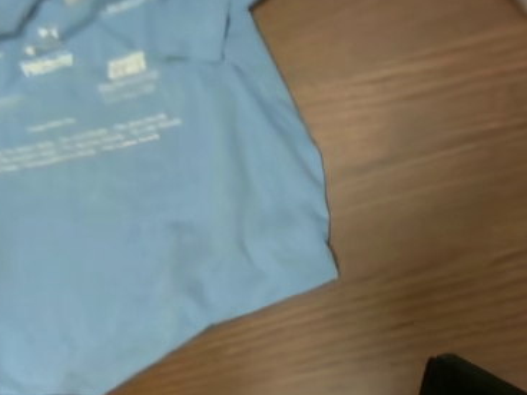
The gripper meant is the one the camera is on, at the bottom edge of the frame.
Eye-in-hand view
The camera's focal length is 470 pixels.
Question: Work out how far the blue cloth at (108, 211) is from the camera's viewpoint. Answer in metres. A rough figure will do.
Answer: 0.45 meters

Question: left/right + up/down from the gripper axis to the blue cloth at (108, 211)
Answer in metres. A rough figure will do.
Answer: left: 0.09 meters, down: 0.12 meters

